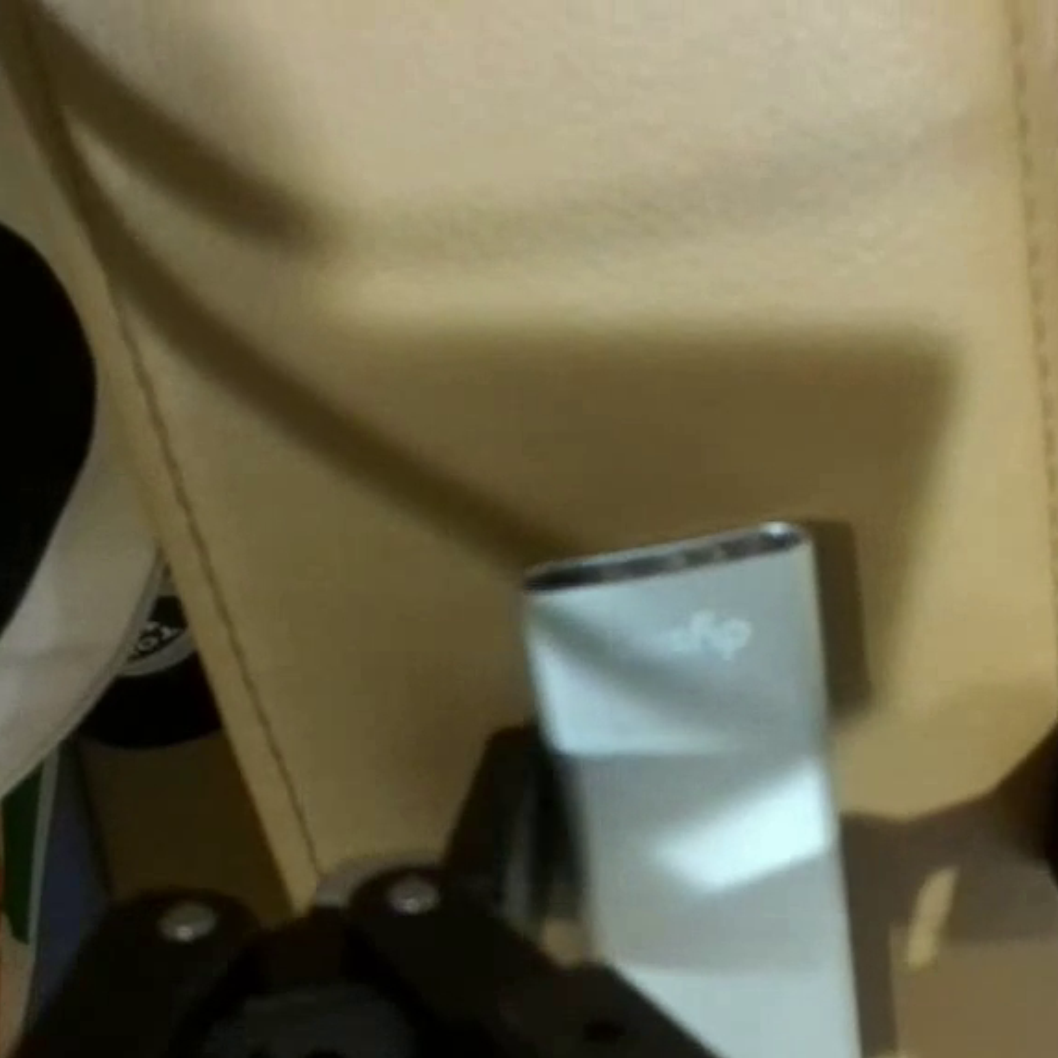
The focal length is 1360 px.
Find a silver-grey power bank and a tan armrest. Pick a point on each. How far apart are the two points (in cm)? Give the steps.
Silver-grey power bank: at (694, 724), depth ≈ 14.8 cm
Tan armrest: at (553, 202), depth ≈ 13.2 cm
Difference across the image ≈ 5.4 cm
Depth difference = 14.8 − 13.2 = 1.6 cm
Distance = √(difference across the image² + depth difference²) = √(5.4² + 1.6²) = 5.6 cm
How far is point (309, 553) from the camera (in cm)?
14.5
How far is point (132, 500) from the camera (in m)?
0.221
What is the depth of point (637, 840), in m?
0.154
